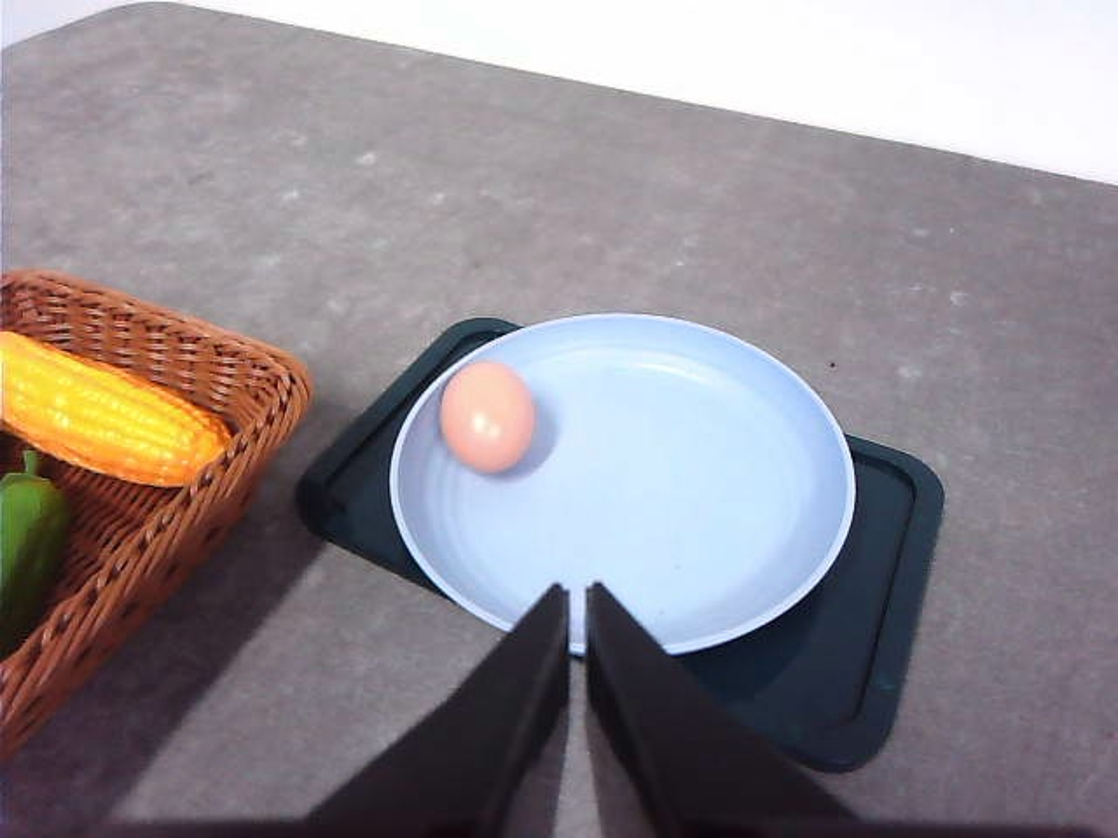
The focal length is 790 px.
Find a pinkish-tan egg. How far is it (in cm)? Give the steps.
Location: (489, 414)
Endpoints: (489, 362), (489, 472)
Size in the image = 472 − 362 = 110 px
Actual size ≈ 5.1 cm
Distance = focal length × actual size / size in the image = 790 × 5.1 / 110 = 36.6 cm
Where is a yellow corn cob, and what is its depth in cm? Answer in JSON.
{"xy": [98, 411], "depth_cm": 33.5}
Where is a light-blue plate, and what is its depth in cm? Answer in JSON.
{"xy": [699, 489], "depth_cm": 35.9}
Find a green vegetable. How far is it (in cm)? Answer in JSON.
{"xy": [23, 535], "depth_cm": 29.8}
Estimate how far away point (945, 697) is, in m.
0.30
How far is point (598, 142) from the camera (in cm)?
62.0
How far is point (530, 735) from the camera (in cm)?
8.0
